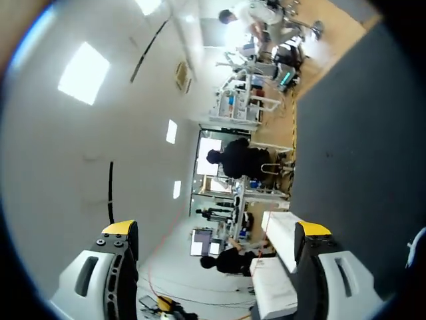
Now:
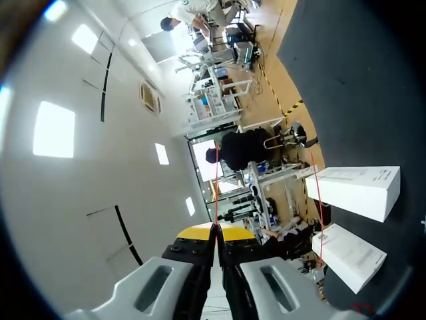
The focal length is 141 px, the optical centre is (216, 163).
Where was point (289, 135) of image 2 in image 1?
[289, 166]
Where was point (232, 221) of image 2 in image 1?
[208, 219]
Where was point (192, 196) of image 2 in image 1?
[182, 181]
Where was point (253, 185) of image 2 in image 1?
[237, 196]
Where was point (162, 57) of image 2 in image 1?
[210, 43]
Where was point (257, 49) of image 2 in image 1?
[297, 77]
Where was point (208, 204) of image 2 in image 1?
[194, 194]
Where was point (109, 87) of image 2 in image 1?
[150, 53]
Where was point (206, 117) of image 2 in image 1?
[226, 115]
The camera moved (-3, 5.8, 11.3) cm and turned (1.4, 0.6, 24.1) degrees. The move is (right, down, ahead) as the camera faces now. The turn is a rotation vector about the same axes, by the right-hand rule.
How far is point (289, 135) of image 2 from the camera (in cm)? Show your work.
Match in image 1: (289, 166)
Lens distortion: too large to triangulate
Depth ~ 171.2 cm
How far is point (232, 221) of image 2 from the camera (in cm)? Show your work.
Match in image 1: (208, 219)
Lens distortion: small
Without the rotation = (208, 219) rotated by (-1.4, -0.6, -24.1) degrees = (231, 222)
Shift in x = 231 - 232 = -1 px, too small to triangulate
Depth ~ 389.9 cm
